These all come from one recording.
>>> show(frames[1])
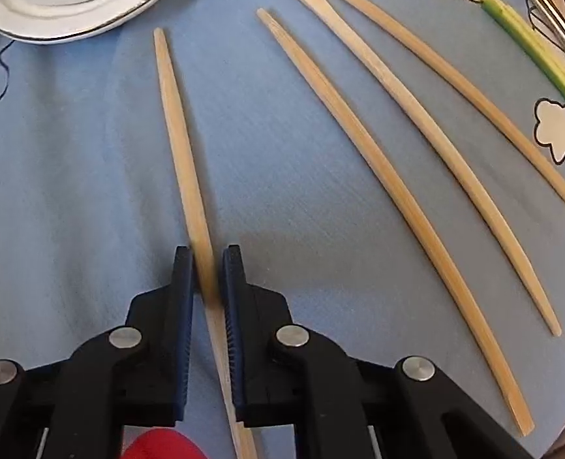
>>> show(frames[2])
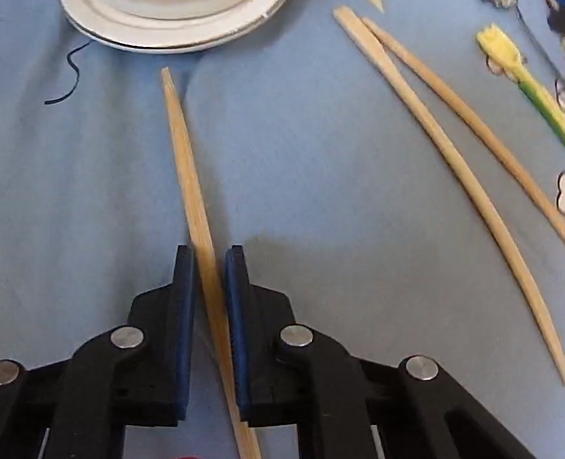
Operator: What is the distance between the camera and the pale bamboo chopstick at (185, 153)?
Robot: 13.2 cm.
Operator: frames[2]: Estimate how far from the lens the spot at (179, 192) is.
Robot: 13.0 cm.
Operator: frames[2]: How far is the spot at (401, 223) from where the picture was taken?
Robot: 14.1 cm.
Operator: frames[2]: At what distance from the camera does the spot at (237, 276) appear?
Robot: 10.4 cm.
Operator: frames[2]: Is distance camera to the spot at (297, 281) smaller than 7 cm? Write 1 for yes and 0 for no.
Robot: 0
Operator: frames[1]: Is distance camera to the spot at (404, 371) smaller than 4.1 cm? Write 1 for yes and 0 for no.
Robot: 0
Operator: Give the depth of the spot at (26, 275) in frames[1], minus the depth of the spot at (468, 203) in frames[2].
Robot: -3.0 cm.
